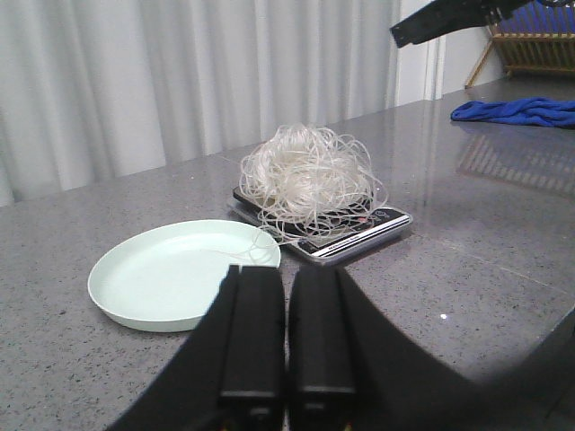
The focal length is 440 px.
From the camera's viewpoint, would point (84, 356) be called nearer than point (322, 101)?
Yes

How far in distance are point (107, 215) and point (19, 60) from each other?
0.861ft

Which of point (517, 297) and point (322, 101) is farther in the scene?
point (322, 101)

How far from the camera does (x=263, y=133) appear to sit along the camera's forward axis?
3.049 feet

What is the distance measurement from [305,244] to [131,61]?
0.47 m

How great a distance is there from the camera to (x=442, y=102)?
1.19m

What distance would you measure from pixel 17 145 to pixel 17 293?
327 mm

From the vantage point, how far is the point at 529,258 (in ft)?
1.48

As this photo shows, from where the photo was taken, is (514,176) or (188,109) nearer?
(514,176)

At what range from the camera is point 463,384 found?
0.07 metres

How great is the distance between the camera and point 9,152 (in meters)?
0.67

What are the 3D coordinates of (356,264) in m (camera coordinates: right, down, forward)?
(0.070, 0.071, 0.454)

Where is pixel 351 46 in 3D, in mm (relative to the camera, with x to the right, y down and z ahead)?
(146, -344, 1017)

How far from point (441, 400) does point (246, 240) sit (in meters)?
0.43

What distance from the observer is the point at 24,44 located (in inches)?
24.64

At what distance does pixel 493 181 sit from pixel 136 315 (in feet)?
1.71

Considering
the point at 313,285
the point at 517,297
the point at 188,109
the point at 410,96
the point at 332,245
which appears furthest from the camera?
the point at 410,96

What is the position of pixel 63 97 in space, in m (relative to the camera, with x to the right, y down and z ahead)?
(-0.340, -0.149, 0.672)

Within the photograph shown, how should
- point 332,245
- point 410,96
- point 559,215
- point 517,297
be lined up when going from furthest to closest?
1. point 410,96
2. point 559,215
3. point 332,245
4. point 517,297

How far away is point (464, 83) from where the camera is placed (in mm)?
1360

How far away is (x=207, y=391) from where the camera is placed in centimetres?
6.8

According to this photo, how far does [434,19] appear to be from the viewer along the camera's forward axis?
1.335ft

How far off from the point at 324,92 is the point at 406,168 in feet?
1.23
